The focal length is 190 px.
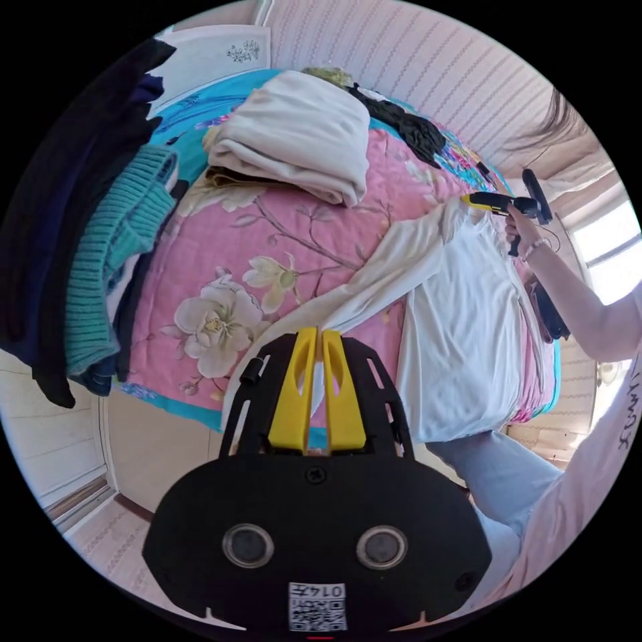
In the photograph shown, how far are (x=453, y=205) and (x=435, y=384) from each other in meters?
0.48

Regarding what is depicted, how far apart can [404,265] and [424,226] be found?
0.517ft

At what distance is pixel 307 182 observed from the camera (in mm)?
252

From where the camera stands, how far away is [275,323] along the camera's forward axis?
24.3 centimetres

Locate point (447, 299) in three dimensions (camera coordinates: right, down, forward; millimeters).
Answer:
(258, -60, 339)

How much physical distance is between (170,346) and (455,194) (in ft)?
2.80

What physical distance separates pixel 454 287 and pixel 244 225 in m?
0.43

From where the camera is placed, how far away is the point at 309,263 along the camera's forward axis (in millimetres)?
272

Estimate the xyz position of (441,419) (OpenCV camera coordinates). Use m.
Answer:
(0.236, 0.182, 0.310)

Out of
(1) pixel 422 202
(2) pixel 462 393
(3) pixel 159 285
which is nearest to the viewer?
(3) pixel 159 285

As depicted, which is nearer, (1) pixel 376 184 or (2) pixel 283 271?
(2) pixel 283 271

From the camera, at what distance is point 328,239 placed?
0.940 feet

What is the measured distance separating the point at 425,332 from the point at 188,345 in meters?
0.38

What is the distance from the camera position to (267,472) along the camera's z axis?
4.6 cm

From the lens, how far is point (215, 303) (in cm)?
23.0

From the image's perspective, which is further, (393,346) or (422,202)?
(422,202)

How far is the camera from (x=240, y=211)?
0.26 meters

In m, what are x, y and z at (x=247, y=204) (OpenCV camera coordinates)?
(-0.126, -0.209, 0.264)

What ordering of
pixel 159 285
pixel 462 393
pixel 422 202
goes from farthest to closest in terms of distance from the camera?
pixel 422 202 → pixel 462 393 → pixel 159 285

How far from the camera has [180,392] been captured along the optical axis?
0.22 meters

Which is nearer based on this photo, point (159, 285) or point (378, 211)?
point (159, 285)

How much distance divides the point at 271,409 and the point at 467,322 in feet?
1.45

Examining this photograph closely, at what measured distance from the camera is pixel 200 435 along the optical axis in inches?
28.51
